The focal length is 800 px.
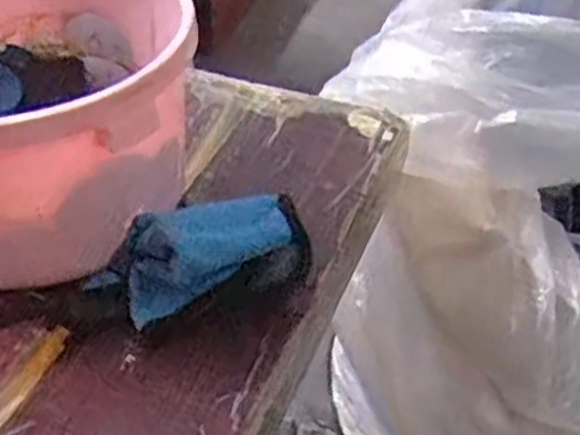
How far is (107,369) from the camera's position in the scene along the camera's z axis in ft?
1.428

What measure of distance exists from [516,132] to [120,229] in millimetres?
341

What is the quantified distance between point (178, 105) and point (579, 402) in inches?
15.13

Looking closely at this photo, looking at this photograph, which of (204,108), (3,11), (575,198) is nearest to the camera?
(3,11)

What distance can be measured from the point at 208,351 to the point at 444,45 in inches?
14.84

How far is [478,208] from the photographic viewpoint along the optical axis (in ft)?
2.220

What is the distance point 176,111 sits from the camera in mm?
474

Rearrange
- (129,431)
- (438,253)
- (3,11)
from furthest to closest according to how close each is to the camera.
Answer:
(438,253)
(3,11)
(129,431)

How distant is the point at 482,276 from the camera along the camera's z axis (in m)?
0.706

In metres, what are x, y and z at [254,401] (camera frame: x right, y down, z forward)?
(-0.019, 0.099, 0.434)

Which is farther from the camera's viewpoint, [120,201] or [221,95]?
[221,95]

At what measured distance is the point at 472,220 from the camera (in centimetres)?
68.8

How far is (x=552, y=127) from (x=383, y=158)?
148 millimetres

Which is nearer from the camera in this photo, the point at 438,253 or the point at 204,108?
the point at 204,108

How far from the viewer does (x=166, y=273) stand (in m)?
0.445

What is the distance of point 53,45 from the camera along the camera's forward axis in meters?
0.585

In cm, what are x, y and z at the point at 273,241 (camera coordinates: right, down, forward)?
(-1.0, 1.3, 45.1)

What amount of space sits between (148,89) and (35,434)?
18.8 cm

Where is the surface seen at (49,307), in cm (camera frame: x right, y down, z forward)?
(-14.3, 5.4, 47.0)

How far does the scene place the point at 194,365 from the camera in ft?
1.451

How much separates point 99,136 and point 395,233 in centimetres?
38.5

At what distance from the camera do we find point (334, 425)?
4.025 ft

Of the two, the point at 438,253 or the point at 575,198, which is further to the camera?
the point at 575,198
